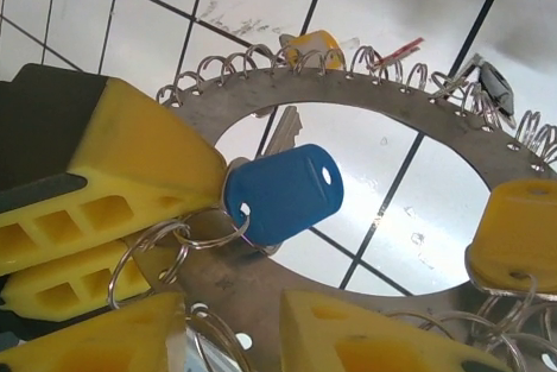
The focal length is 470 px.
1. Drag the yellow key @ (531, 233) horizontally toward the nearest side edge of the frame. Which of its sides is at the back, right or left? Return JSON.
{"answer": "left"}
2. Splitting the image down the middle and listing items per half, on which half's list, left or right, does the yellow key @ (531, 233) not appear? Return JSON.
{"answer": "left"}
